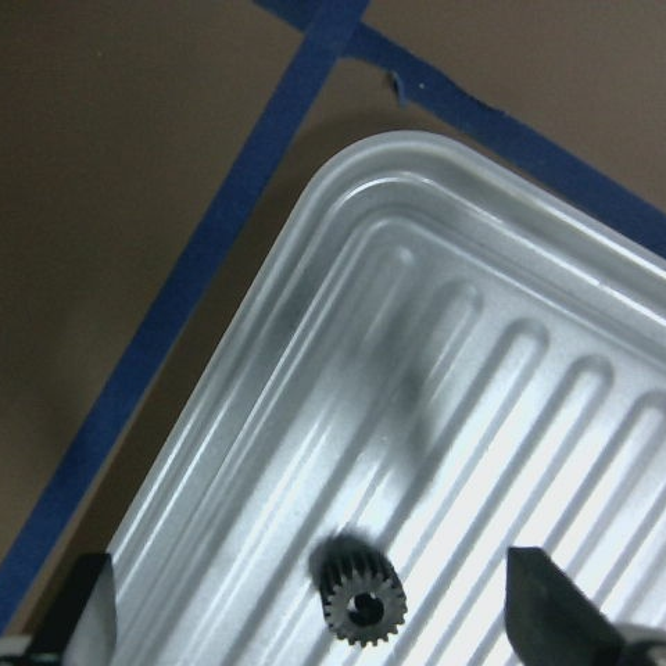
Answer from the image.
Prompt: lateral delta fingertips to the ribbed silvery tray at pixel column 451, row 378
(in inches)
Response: right: 1.5 inches

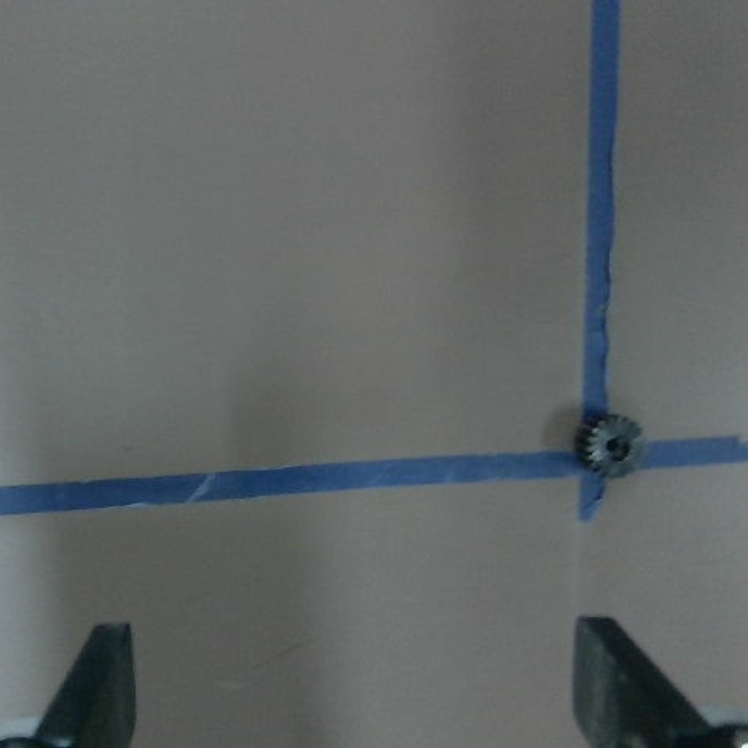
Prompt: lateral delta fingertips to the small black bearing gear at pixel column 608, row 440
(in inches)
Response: right: 3.9 inches

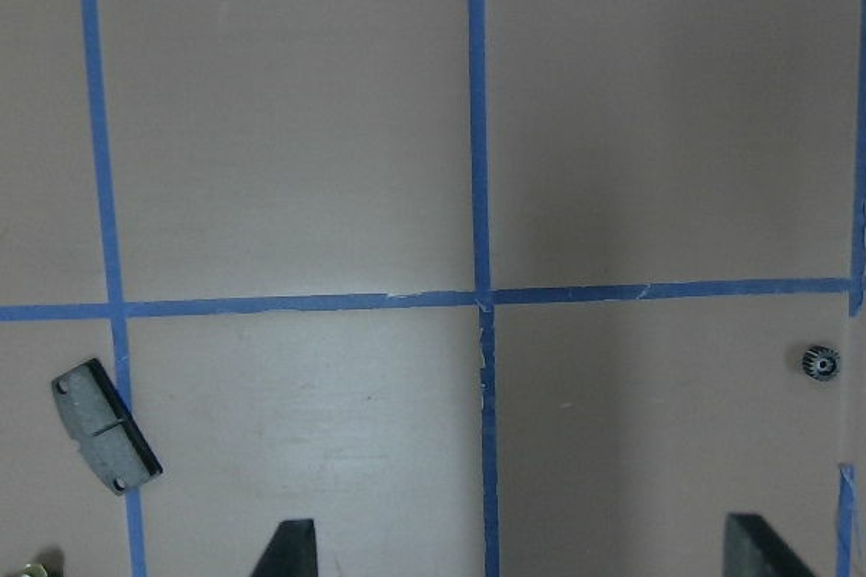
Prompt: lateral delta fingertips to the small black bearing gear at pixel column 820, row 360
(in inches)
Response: right: 8.5 inches

